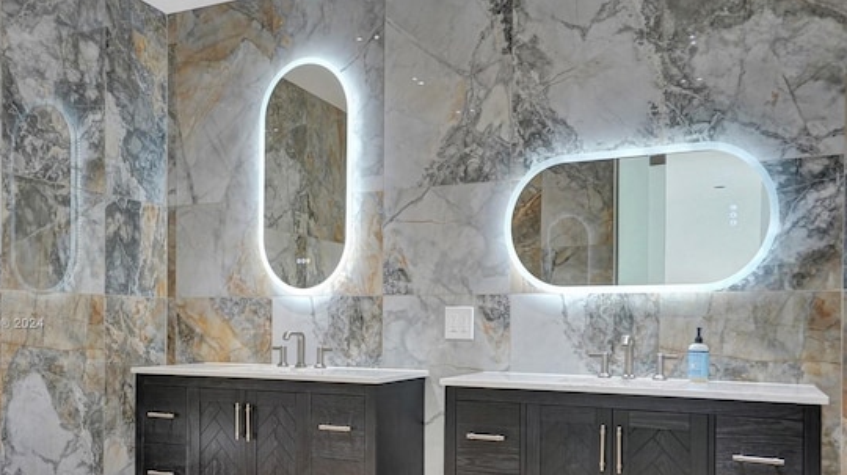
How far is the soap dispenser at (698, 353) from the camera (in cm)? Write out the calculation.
Edge pixels: (698, 326), (698, 380)
True size: about 19.6 cm
Size in the image = 380 - 326 = 54 px
Focal length: about 740 px
Distance = focal length * true size / size in the image = 740 * 19.6 / 54 = 268.6 cm
